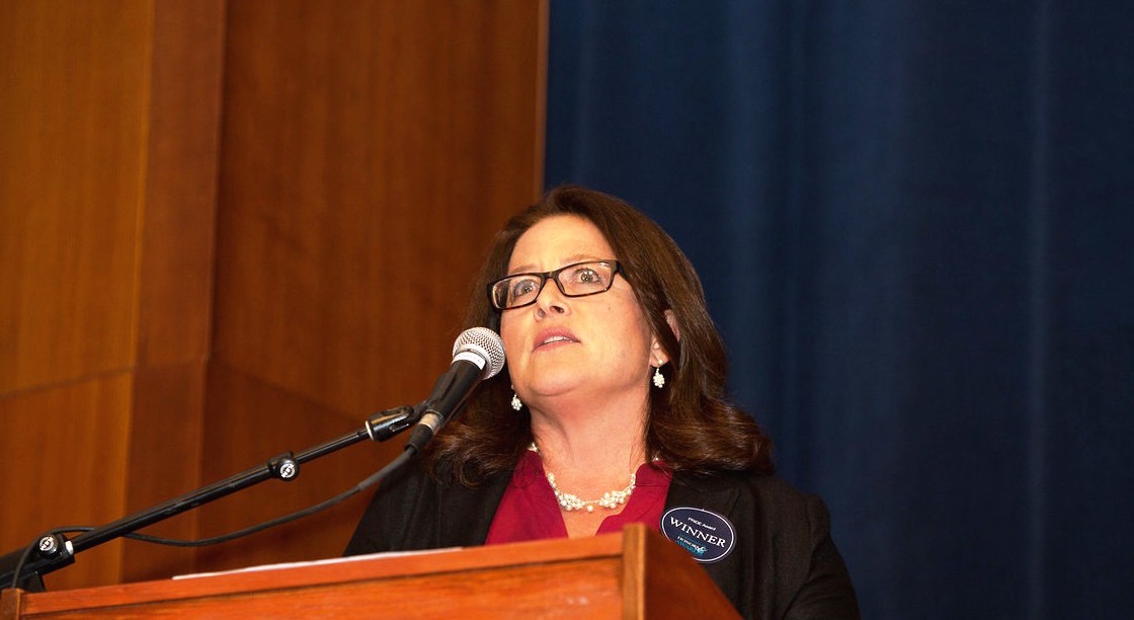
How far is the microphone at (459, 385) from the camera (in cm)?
451.8
